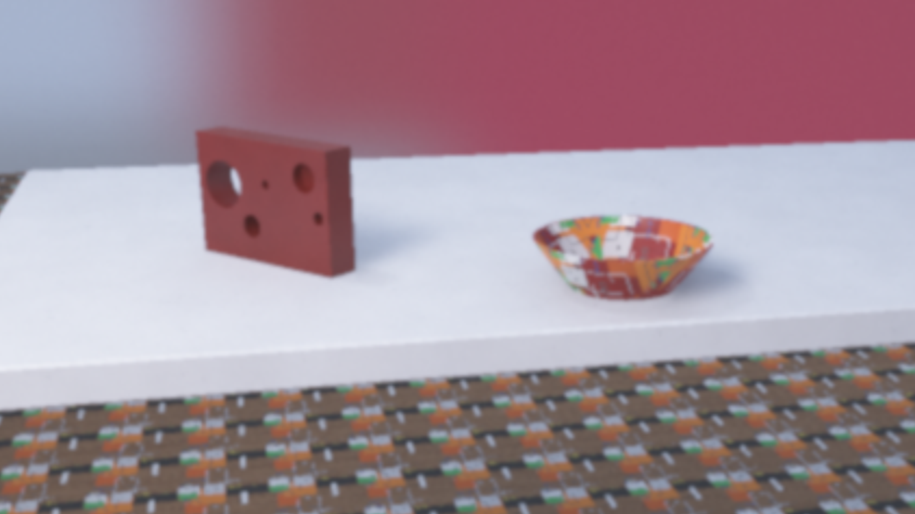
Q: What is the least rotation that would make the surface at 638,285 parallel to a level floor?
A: 51°
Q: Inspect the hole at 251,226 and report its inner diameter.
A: 1.9 cm
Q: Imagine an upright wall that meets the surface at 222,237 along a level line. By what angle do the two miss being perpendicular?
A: 90°
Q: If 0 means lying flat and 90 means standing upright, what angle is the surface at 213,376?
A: 90°
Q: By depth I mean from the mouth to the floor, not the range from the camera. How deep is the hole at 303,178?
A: 1.0 cm
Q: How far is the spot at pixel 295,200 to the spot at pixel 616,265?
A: 26.4 cm
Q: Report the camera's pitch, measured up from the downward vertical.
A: 75°
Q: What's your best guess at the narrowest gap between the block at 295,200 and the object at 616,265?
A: 14.3 cm
